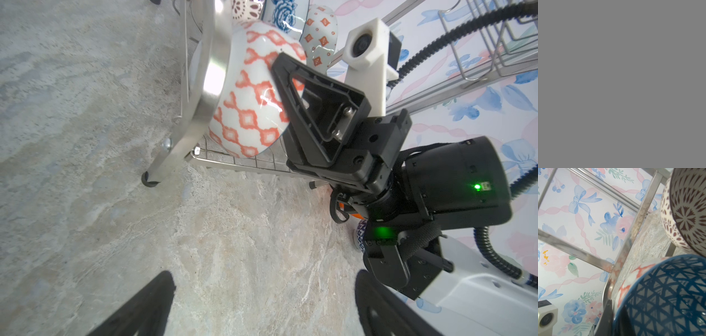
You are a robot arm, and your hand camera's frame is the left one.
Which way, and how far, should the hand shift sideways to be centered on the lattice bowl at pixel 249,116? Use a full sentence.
Taken left-right from the claw, the lattice bowl at pixel 249,116 is located 1.1 cm to the left.
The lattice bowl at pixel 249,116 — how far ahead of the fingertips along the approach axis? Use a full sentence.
Only counting the approach direction, the lattice bowl at pixel 249,116 is forward of the fingertip plane by 7.3 cm.
